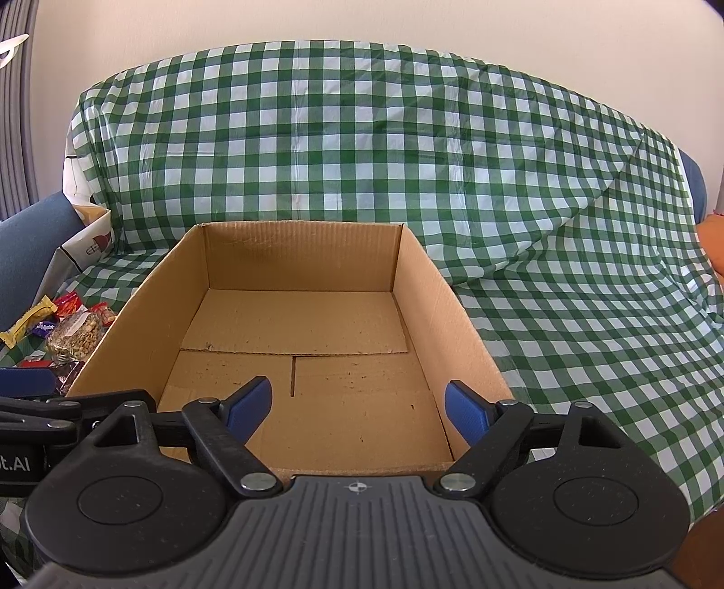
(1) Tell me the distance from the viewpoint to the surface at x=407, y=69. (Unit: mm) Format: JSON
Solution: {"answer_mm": 562}
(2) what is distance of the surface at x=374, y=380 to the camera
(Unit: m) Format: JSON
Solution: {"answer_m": 0.341}
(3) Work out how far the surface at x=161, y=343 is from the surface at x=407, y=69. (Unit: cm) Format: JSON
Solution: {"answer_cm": 65.1}
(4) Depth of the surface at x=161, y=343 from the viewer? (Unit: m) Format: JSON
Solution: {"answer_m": 0.305}
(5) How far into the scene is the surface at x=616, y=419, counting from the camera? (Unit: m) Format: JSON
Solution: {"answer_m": 0.320}
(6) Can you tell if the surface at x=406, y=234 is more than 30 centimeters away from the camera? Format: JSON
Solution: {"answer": true}
